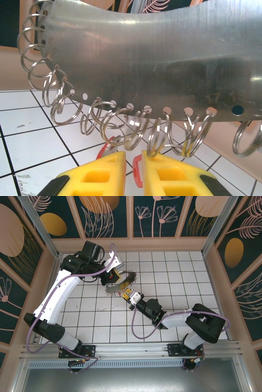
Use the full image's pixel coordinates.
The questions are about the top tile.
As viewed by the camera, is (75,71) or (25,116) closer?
(75,71)

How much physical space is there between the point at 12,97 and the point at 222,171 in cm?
62.0

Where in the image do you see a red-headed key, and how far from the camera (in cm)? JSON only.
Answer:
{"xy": [136, 173], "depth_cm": 34.1}

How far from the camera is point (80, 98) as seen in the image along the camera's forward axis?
9.7 cm

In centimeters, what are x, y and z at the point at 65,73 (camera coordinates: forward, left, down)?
(9.7, 3.9, -1.6)

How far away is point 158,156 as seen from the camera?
0.08 m

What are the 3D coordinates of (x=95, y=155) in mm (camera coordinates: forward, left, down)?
(351, 77, 121)

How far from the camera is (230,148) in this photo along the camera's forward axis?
1.693ft

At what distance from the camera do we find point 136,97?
0.268 feet

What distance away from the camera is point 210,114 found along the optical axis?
0.07 meters

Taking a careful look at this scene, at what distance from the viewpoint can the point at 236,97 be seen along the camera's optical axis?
0.06 metres

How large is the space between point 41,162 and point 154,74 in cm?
31.6

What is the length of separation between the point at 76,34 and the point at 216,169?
1.605 ft

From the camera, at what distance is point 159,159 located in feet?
0.25

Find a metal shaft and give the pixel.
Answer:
(105, 148)

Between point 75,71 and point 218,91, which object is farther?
point 75,71

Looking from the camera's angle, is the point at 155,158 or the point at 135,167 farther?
the point at 135,167

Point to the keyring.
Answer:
(150,153)

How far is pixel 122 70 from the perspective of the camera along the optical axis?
0.267 ft
